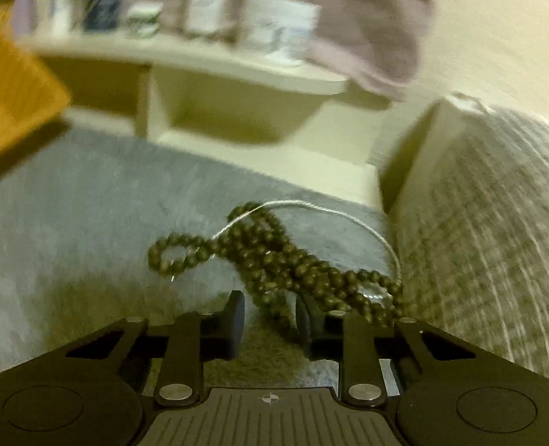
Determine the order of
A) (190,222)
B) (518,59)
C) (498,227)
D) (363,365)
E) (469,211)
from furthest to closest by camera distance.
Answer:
(518,59) > (190,222) > (469,211) > (498,227) > (363,365)

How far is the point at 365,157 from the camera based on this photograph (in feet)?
1.165

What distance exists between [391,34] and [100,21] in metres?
0.291

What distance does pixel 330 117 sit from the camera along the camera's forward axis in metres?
0.335

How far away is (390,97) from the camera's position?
29.1 cm

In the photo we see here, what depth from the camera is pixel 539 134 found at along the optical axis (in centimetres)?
15.8

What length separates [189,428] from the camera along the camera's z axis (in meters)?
0.046

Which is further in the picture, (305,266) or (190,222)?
(190,222)

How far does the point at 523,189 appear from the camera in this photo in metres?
0.148

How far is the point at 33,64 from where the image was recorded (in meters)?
0.223

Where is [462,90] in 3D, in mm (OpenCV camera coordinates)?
(221, -155, 308)

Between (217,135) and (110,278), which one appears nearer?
(110,278)

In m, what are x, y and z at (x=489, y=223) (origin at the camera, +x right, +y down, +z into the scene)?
(0.128, 0.000, 0.161)

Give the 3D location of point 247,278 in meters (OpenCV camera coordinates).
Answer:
(-0.016, 0.034, 0.195)

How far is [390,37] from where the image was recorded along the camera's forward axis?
25.2 centimetres

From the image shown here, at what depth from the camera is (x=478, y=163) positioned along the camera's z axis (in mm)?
188

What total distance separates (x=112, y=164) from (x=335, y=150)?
9.33 inches

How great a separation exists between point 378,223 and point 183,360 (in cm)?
23.5

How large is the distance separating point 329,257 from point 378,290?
0.043 m

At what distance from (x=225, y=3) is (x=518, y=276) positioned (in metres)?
0.308

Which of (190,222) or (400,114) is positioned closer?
(190,222)

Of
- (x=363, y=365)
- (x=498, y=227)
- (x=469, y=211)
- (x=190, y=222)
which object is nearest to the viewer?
(x=363, y=365)

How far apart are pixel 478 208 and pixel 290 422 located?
0.181 metres
